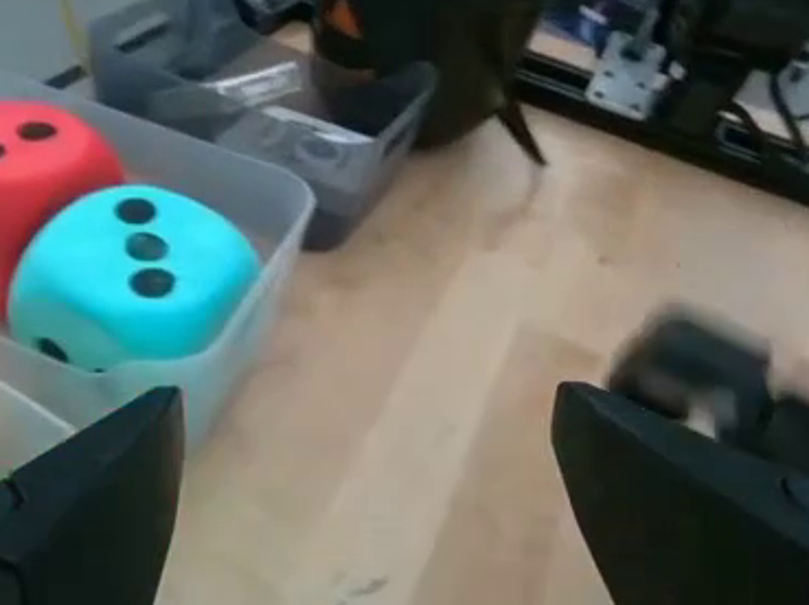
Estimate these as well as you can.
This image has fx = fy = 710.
Operator: I'm about to grab the teal die at (141, 266). How wide is it (cm)?
Robot: 8
Operator: Distance from the teal die at (141, 266) to the red die at (9, 158) (cm)?
Robot: 9
